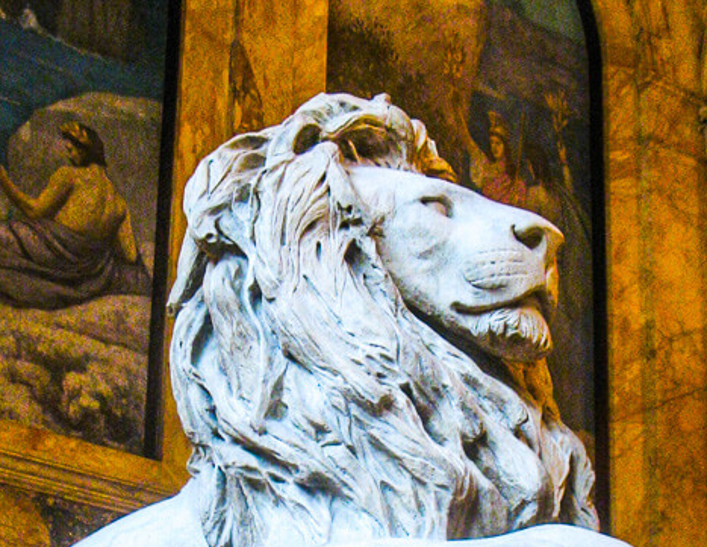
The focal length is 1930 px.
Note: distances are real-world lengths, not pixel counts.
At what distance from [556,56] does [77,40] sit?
3442 mm

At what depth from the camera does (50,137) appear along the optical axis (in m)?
8.34

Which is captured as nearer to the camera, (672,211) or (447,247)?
(447,247)

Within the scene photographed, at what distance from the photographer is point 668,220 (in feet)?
35.8

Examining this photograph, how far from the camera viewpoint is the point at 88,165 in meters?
8.47

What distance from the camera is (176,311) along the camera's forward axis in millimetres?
3258

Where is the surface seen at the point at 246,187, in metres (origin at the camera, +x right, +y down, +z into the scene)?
(-0.18, -0.14, 3.18)

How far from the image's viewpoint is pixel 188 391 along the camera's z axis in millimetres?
3109

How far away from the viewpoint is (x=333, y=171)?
3.16 meters

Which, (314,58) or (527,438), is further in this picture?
(314,58)

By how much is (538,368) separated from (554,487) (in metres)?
0.25

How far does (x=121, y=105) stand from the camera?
28.5 ft

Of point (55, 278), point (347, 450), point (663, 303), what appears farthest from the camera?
point (663, 303)

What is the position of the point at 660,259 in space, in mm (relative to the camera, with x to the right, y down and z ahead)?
(1718, -76, 10791)

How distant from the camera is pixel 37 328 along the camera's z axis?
313 inches

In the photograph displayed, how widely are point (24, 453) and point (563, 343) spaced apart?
3.70 metres

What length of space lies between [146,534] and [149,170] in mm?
5684

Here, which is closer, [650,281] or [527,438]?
[527,438]

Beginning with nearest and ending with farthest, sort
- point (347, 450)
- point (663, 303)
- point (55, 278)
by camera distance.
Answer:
point (347, 450) < point (55, 278) < point (663, 303)

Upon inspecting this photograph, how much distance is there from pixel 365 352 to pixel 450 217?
1.09 ft

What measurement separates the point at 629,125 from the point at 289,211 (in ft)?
26.9

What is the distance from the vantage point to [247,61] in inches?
355

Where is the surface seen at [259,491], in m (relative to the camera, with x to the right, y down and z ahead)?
(-0.14, 0.34, 2.98)
